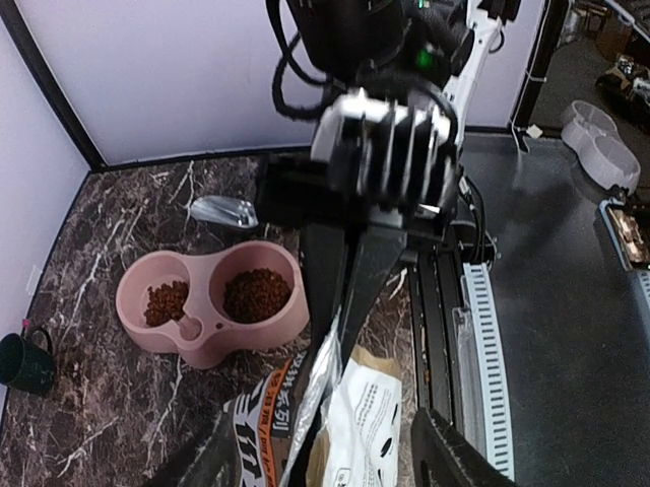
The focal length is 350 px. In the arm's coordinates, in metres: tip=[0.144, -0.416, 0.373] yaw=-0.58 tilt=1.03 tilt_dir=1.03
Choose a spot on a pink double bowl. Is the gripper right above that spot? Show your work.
Pink double bowl: at (204, 335)
Going straight down, the gripper lands at: (335, 442)
Gap right in the image ≈ -0.174 m
Gap up in the image ≈ 0.142 m
Image right, in the arm's axes = (cos(yaw), sin(yaw)) = (cos(-0.58), sin(-0.58)) = (0.836, -0.548)
Image up, in the arm's axes = (-sin(yaw), cos(yaw)) = (0.548, 0.836)
Move = gap right × image right + gap up × image up = -0.174 × (0.836, -0.548) + 0.142 × (0.548, 0.836) = (-0.068, 0.214) m
Target = tip + move = (0.144, -0.416) + (-0.068, 0.214) = (0.076, -0.202) m
Distance to move = √((-0.068)² + 0.214²) = 0.225 m
Lined up (within 0.02 m)? 0.225 ≥ 0.02, so no
